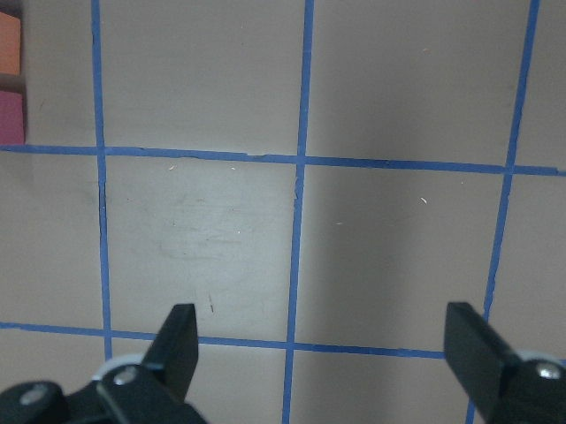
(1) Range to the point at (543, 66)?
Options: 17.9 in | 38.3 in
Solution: 17.9 in
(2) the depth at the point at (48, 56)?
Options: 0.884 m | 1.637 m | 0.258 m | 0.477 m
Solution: 0.477 m
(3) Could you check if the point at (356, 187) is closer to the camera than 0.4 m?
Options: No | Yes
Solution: No
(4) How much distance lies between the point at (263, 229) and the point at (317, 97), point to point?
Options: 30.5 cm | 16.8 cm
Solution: 16.8 cm
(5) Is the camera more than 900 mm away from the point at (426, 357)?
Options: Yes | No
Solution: No
